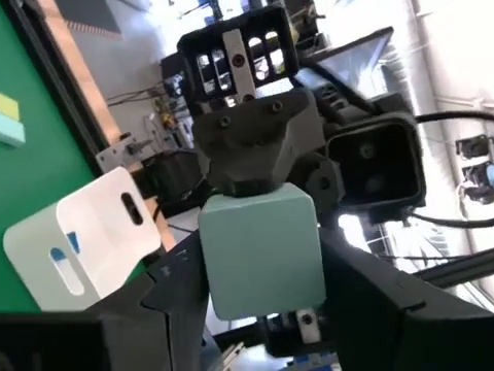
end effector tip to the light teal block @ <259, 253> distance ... 20 millimetres
